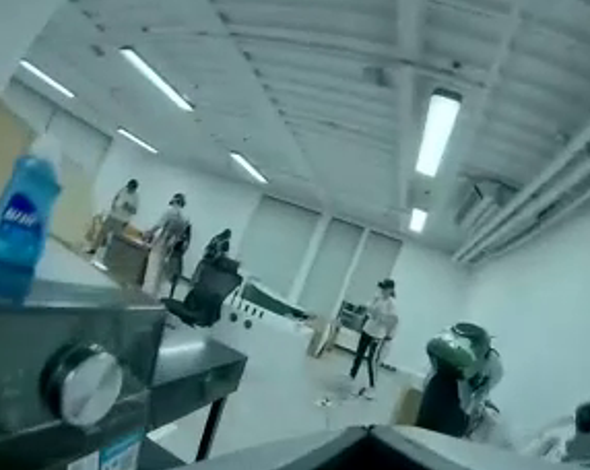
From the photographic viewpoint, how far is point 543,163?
7.110 ft

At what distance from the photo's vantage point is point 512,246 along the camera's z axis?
3.35 m

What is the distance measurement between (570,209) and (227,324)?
3.51 m

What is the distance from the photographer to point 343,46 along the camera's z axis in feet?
7.00

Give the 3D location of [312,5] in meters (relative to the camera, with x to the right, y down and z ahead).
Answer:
(0.054, -1.544, 1.899)

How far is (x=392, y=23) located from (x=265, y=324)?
2.96m

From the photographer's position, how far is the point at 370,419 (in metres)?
2.78

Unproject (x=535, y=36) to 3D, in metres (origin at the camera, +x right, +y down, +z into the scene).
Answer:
(1.234, -1.163, 1.268)

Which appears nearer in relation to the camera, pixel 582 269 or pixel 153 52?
pixel 582 269

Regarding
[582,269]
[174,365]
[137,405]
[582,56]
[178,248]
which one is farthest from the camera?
[178,248]

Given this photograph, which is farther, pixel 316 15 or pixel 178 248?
pixel 178 248

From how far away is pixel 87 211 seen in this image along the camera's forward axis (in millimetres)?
869

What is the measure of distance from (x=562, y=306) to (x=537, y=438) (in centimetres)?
106.3

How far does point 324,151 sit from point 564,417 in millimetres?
3804

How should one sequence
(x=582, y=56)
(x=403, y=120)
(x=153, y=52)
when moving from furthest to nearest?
(x=153, y=52), (x=403, y=120), (x=582, y=56)

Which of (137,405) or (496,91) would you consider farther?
(496,91)

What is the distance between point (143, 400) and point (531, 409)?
234.6cm

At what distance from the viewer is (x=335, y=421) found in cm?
255.0

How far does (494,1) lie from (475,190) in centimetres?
204.1

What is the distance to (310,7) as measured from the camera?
1921 millimetres

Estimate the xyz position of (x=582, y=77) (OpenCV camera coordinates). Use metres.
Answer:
(1.602, -1.012, 1.271)

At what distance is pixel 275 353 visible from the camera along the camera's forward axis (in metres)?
3.26

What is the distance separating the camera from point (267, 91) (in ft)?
10.69
